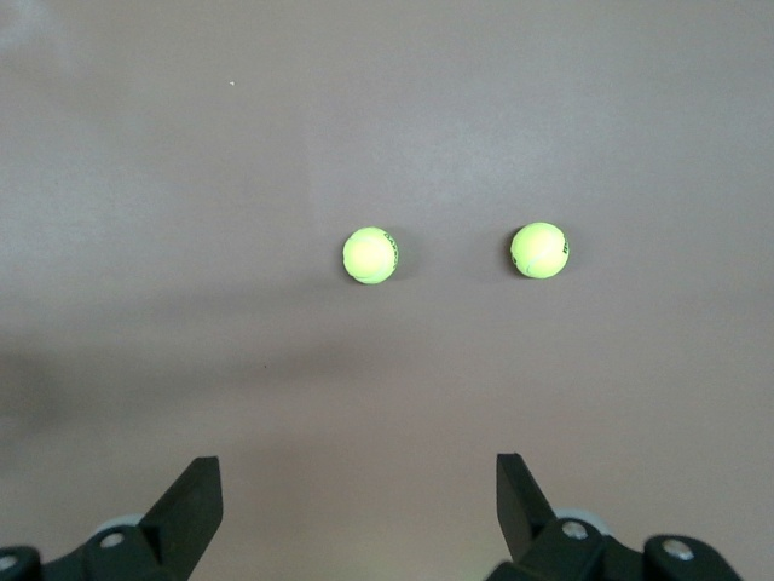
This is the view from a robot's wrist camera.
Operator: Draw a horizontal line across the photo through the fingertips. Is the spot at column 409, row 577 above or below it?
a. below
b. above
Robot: a. below
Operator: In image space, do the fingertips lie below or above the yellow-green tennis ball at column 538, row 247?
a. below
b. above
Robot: a. below
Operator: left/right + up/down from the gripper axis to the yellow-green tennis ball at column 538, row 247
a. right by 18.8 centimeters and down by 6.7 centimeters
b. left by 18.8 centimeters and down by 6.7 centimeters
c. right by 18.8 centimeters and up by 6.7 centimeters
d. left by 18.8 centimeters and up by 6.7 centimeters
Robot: c. right by 18.8 centimeters and up by 6.7 centimeters
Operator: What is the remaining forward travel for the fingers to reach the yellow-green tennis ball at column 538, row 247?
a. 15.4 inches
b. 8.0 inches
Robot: a. 15.4 inches
